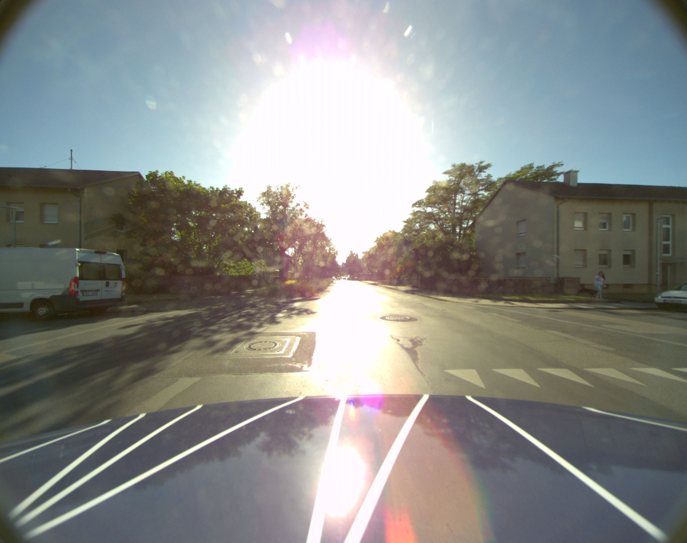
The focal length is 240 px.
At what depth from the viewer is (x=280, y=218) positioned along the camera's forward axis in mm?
16999

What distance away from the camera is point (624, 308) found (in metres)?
12.1

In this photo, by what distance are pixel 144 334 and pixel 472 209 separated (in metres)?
33.3

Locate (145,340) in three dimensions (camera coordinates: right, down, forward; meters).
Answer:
(-4.92, 1.63, 5.96)

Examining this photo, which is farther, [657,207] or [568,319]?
[657,207]

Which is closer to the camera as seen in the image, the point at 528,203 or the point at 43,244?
the point at 43,244

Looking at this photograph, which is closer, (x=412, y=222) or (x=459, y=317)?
(x=459, y=317)

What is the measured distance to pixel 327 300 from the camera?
15614 millimetres

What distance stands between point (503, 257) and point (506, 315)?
52.3ft

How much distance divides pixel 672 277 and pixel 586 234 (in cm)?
797

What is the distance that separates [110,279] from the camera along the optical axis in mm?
9563

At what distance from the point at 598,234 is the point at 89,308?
30.1 metres

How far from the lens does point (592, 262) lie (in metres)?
18.1

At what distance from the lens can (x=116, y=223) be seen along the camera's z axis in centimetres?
1734

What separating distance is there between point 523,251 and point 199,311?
24.2 m

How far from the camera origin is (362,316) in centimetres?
949

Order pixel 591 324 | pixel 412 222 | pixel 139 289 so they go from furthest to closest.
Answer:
1. pixel 412 222
2. pixel 139 289
3. pixel 591 324

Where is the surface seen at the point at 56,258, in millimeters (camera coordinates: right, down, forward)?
(-9718, -520, 8127)

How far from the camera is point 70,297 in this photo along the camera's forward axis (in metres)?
8.03

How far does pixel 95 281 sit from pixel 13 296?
1966mm

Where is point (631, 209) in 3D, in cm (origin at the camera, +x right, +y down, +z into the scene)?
(2195, -491, 1847)

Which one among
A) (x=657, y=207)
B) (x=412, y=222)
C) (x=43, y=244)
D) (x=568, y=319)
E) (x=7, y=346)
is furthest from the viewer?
(x=412, y=222)

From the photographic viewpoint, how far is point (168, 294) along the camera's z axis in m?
15.5
